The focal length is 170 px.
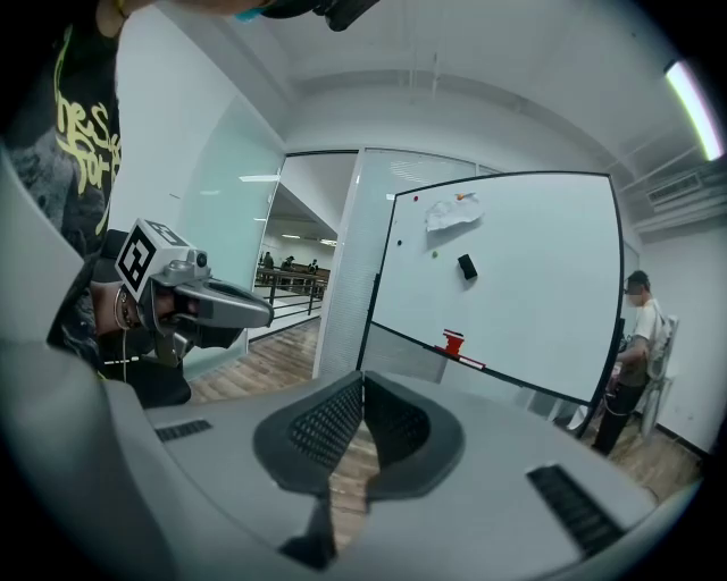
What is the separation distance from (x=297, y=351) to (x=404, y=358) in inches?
52.66

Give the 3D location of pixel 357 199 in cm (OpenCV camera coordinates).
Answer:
(-5.8, -75.9, 136.0)

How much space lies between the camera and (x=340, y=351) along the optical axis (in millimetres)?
1329

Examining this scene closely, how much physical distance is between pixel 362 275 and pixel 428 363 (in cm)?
86.4

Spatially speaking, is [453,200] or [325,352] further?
[325,352]

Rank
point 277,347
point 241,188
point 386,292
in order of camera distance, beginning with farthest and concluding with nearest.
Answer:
point 277,347
point 241,188
point 386,292

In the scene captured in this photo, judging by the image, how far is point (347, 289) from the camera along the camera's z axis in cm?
133.8

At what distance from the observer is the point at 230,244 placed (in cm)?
123.9

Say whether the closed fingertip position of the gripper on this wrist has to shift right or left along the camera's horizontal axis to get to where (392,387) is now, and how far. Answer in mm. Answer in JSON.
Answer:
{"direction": "right", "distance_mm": 23}

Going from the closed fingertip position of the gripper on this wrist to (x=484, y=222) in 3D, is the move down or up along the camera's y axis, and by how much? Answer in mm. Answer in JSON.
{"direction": "up", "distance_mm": 330}

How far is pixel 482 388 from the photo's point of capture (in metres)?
1.081

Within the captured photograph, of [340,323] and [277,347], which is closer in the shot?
[340,323]

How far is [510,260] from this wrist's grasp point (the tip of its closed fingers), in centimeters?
71.8

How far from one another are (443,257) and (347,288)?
792mm

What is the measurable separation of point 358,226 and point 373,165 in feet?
2.047

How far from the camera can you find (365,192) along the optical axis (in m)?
1.349

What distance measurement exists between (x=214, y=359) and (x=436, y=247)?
6.152ft

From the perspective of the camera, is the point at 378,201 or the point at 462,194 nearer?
the point at 462,194

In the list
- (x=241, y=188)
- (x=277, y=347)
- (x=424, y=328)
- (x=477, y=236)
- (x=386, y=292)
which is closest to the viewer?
(x=477, y=236)

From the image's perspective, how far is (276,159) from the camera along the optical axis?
1.466 meters

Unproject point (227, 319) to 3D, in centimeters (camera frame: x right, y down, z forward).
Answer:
(-13.4, 3.1, 14.1)

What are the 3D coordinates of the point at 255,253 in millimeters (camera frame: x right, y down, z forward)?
(-1095, -346, 1532)

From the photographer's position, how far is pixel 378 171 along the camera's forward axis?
1.336m

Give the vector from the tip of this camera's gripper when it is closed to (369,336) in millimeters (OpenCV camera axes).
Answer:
(52, 331, 1213)

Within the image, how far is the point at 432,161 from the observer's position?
1.242 metres

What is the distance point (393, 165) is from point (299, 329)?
8.683ft

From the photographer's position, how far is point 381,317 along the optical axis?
97.9cm
